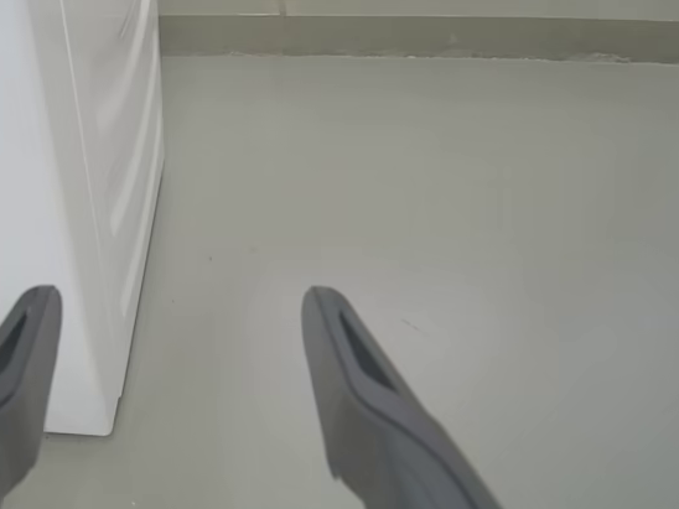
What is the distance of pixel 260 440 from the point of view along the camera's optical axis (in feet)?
1.691

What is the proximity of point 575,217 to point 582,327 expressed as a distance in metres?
0.184

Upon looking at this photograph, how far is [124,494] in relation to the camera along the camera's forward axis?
0.453 metres

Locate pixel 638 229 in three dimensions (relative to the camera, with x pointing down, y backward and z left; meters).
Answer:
(-0.028, -0.812, -0.330)

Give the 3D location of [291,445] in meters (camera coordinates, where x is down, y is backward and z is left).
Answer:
(0.160, -0.518, 0.040)

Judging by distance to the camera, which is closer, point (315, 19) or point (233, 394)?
point (233, 394)

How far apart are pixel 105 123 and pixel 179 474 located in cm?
28.4

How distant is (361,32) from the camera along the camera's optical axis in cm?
104.3

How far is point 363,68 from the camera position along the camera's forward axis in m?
1.066

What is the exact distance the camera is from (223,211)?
0.733 meters

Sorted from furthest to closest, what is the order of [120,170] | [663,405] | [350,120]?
[350,120], [663,405], [120,170]

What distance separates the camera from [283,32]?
101.9cm

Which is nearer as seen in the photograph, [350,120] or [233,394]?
[233,394]

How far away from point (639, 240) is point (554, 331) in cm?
19.9

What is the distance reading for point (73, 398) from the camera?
416 millimetres

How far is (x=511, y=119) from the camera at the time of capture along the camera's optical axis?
982 mm

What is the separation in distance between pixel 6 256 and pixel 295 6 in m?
0.827

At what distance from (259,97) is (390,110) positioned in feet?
0.645

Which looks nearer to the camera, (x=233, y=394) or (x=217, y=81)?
(x=233, y=394)

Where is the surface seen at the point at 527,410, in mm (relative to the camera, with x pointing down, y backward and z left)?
(135, -589, -155)

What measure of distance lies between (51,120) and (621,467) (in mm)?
515

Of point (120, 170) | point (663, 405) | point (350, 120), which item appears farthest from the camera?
point (350, 120)

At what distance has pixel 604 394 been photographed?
0.617 meters
